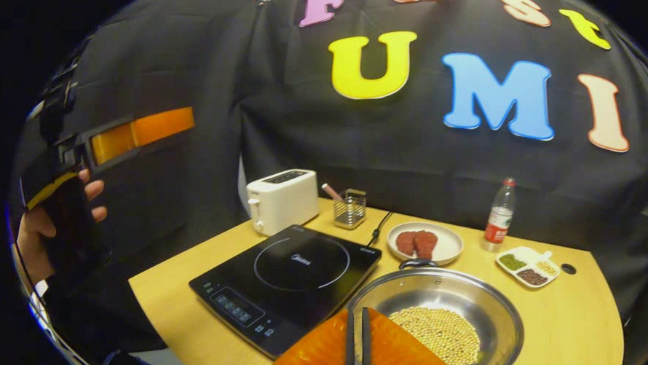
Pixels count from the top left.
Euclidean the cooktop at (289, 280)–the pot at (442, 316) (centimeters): 28.2
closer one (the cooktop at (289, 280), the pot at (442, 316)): pot
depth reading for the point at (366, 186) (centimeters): 82.7
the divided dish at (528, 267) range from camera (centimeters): 36.3
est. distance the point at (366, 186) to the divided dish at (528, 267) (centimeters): 60.7
